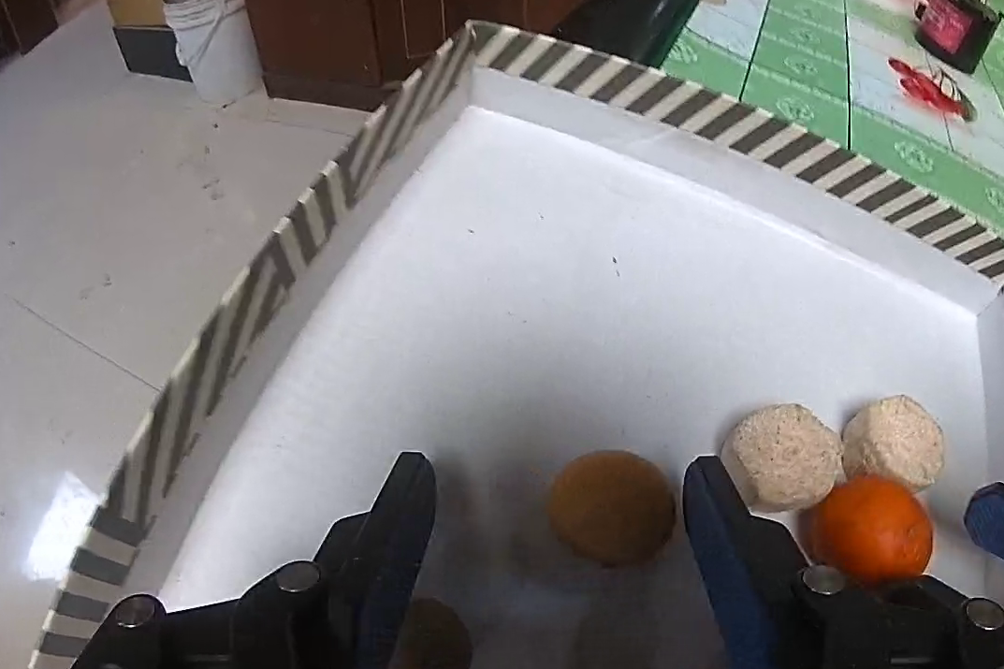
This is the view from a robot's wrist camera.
With the gripper opened to 1 cm, will the small brown round fruit at <608, 500> fit between the fingers? Format: JSON -> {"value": false}
What distance separates the small brown round fruit at <608, 500> from the camera (cm)? Format: JSON -> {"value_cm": 11.8}
Depth reading at the beige rough chunk at <779, 454> (cm)? Format: JSON -> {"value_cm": 13.1}
Give me the direct distance from the beige rough chunk at <779, 454> to the small brown round fruit at <608, 500>. Measure in cm. Format: JSON -> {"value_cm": 4.6}
